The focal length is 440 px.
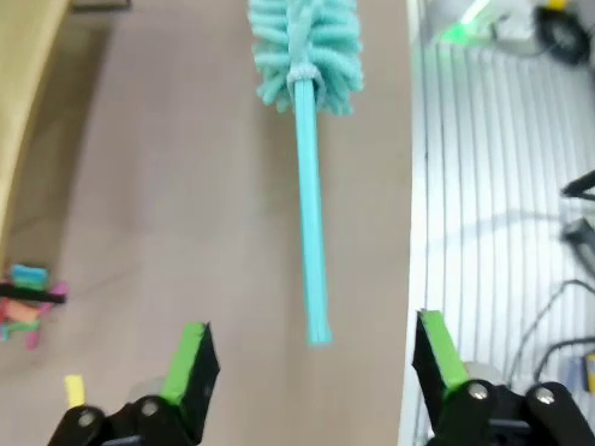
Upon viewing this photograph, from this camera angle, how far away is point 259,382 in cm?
45.7

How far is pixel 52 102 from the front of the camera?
1.628 feet

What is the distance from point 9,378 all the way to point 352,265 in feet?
1.435

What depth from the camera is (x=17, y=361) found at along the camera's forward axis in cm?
42.7

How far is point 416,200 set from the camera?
0.671 metres

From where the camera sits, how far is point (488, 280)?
25.77 inches

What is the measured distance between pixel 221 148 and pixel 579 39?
0.819 meters

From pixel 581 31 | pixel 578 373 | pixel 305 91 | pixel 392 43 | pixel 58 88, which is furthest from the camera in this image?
pixel 581 31

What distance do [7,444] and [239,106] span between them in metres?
0.517

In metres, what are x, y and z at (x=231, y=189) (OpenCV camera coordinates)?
(-0.076, -0.038, 0.497)

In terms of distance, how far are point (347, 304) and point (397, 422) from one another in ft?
0.501

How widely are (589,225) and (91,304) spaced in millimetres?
777

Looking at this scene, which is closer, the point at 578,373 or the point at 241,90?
the point at 241,90

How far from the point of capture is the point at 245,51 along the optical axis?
1.751 feet

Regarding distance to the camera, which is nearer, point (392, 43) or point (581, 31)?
point (392, 43)

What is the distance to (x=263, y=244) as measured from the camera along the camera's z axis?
1.603 ft

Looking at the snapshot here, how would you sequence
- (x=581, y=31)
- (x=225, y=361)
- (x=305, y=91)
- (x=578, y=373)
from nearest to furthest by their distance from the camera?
(x=305, y=91)
(x=225, y=361)
(x=578, y=373)
(x=581, y=31)

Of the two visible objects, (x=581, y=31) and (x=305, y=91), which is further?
(x=581, y=31)

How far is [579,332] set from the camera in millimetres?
646

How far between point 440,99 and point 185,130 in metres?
0.449

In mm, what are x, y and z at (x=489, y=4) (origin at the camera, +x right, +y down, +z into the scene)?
(351, -391, 668)

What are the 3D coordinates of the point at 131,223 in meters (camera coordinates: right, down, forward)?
(-0.190, 0.001, 0.477)

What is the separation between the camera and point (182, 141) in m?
0.503
